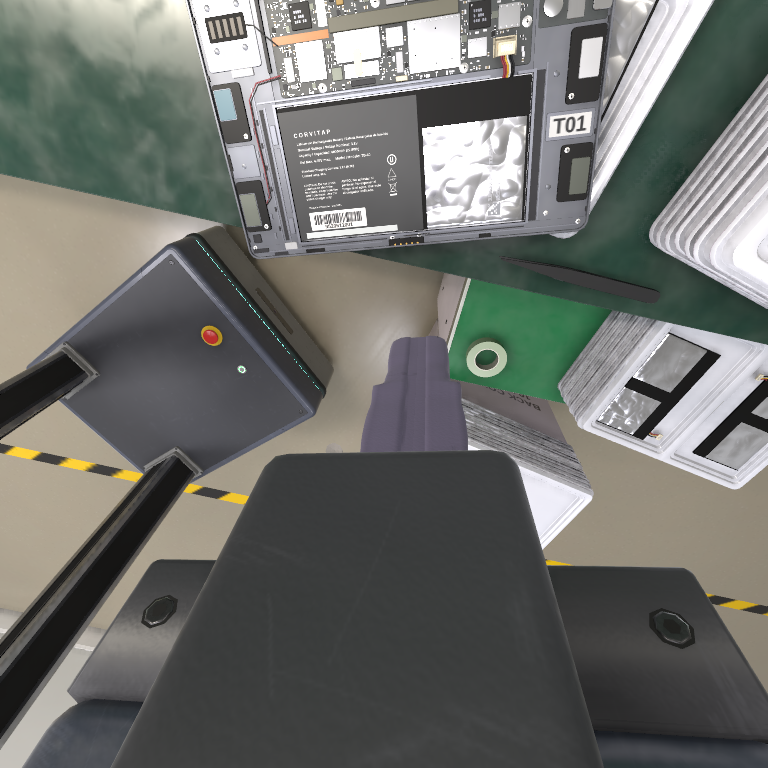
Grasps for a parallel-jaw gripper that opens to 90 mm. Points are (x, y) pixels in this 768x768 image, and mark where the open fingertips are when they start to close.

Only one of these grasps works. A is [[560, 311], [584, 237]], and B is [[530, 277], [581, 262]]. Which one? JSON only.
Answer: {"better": "A", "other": "slips"}

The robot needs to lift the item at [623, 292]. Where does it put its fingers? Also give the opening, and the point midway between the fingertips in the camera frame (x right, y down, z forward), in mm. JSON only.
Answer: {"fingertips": [[561, 295], [581, 254]], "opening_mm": 32, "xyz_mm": [141, -81, 314]}

